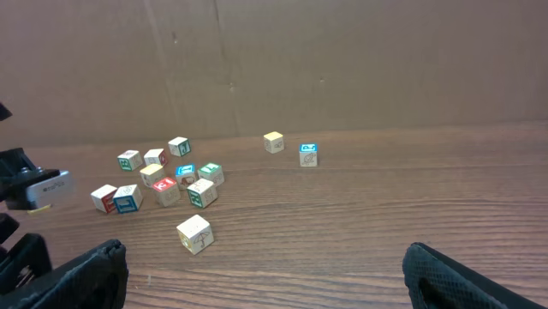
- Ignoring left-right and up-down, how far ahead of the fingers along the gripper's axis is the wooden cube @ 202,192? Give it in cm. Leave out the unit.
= 27.4
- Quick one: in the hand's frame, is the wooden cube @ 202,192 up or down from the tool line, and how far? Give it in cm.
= down: 15.0
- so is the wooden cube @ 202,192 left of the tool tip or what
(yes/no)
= yes
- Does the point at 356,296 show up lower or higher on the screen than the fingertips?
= lower
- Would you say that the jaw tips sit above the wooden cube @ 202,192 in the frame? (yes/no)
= no
